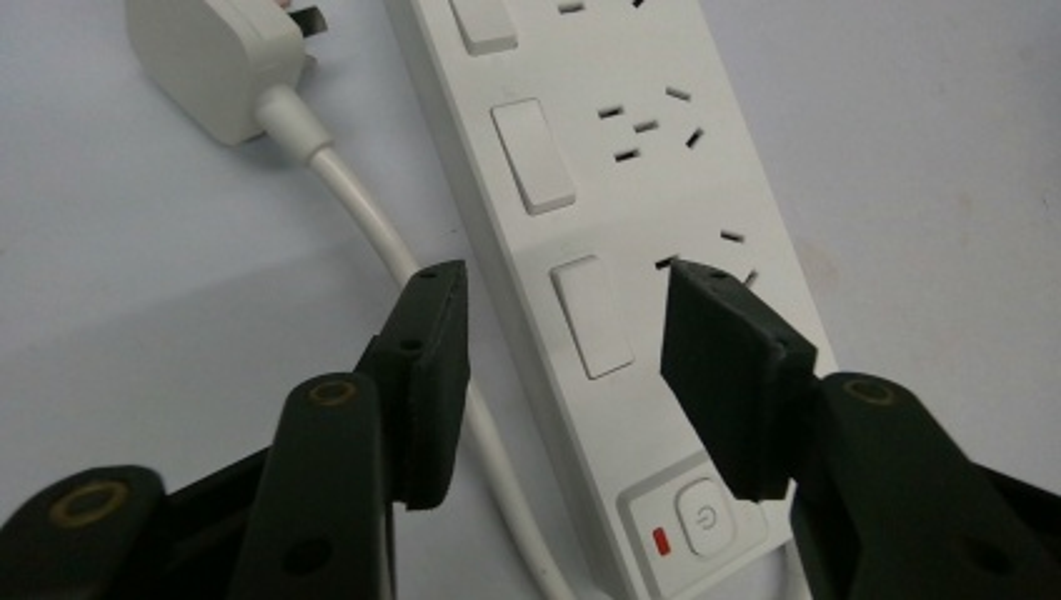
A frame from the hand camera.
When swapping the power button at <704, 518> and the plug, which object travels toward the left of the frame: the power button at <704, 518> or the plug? The power button
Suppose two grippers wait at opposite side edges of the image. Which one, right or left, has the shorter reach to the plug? Left
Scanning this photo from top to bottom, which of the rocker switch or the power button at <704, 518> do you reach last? The power button
